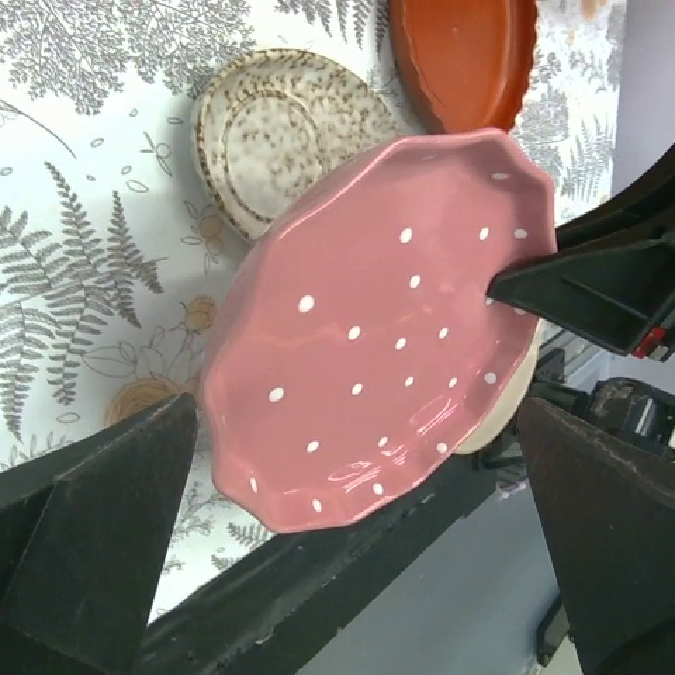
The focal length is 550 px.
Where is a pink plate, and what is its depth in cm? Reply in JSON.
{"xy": [362, 352], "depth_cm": 24.7}
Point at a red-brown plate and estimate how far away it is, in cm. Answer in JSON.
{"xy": [464, 52], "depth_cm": 40.0}
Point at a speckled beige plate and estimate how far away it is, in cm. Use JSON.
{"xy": [283, 116], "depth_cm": 28.6}
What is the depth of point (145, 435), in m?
0.12
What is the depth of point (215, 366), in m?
0.18
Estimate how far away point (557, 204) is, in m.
0.58
